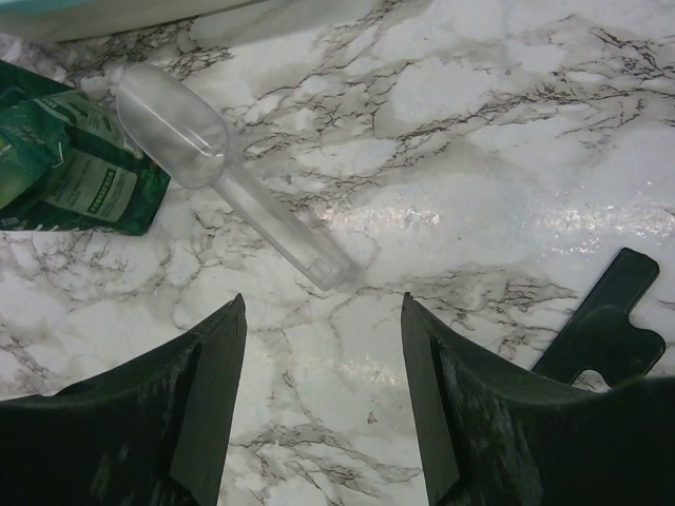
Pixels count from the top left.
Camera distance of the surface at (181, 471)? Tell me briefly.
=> It's about 3.4 inches away.
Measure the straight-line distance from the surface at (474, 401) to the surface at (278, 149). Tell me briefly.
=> I get 10.9 inches.
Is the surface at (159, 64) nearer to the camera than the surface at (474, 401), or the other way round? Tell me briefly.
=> I'd say the surface at (474, 401).
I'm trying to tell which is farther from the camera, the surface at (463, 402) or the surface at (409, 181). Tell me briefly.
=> Probably the surface at (409, 181).
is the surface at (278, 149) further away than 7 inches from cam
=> Yes
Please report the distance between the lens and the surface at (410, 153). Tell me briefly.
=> Maybe 11.0 inches.
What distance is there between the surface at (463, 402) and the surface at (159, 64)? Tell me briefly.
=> I get 15.6 inches.
